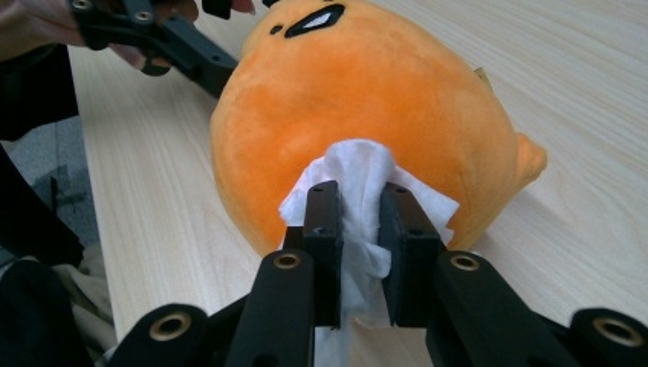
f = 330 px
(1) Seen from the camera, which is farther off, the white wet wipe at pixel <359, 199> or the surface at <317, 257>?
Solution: white wet wipe at pixel <359, 199>
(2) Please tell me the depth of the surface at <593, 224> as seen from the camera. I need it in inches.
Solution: 6.5
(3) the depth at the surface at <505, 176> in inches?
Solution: 5.2
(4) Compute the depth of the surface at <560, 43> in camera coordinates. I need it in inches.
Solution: 9.6
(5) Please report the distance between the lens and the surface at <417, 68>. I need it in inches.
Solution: 4.9
